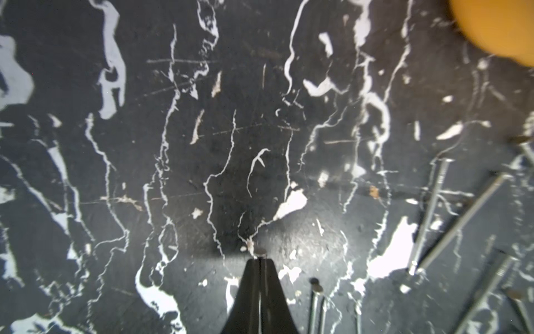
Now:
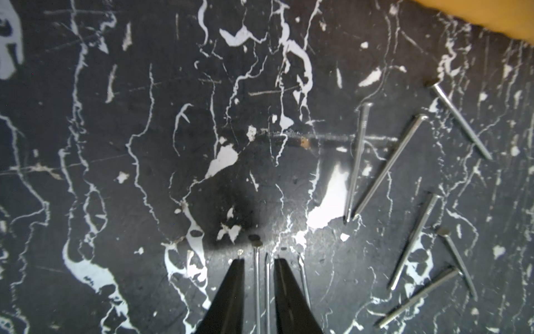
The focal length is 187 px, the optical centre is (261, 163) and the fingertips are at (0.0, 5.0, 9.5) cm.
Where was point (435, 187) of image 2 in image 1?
[509, 246]
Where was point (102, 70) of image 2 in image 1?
[191, 114]
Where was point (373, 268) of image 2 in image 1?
[431, 323]
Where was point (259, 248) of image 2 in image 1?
[318, 291]
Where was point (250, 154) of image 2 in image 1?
[318, 200]
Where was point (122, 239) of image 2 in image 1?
[189, 271]
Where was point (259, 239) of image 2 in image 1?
[318, 283]
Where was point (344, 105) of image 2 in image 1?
[419, 157]
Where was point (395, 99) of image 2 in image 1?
[474, 154]
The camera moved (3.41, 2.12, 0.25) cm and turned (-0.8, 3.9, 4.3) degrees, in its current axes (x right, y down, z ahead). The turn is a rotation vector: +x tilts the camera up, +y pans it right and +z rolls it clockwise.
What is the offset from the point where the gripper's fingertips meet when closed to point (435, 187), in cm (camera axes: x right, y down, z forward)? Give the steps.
Same point in image 1: (509, 246)
Lens distortion: small
Without the rotation = (509, 246) rotated by (0.8, -3.9, -4.3) degrees = (480, 220)
Disparity in x = 480 - 435 = 45 px
Pixels from centre = 480 - 261 = 219 px
Depth = (focal length * move right - pixels from centre * move ahead) / disparity = (187 * 3.41 - 219 * 0.25) / 45 = (637.67 - 54.75) / 45 = 582.92 / 45 = 13.0 cm
Right of the camera = (x - centre x) * depth / focal length = (435 - 261) * 13.0 / 187 = 12.1 cm
Down from the camera = (y - centre y) * depth / focal length = (187 - 163) * 13.0 / 187 = 1.7 cm
Offset = (right, down, depth) - fingertips = (12.1, 1.7, 13.0) - (0.0, 5.0, 9.5) = (12.1, -3.3, 3.5) cm
Would closing now pinch that exact spot? no
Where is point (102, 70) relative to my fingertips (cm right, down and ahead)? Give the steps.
Same point in image 1: (191, 114)
Lens distortion: small
Without the rotation = (191, 114) rotated by (0.8, -3.9, -4.3) degrees = (172, 116)
Disparity in x = 172 - 102 = 70 px
Pixels from centre = 172 - 261 = -89 px
Depth = (focal length * move right - pixels from centre * move ahead) / disparity = (187 * 3.41 - (-89) * 0.25) / 70 = (637.67 - (-22.25)) / 70 = 659.92 / 70 = 9.4 cm
Right of the camera ~ -8.0 cm
Down from the camera ~ -4.4 cm
Offset = (right, down, depth) - fingertips = (-8.0, -4.4, 9.4) - (0.0, 5.0, 9.5) = (-8.0, -9.4, -0.1) cm
Would closing now pinch that exact spot? no
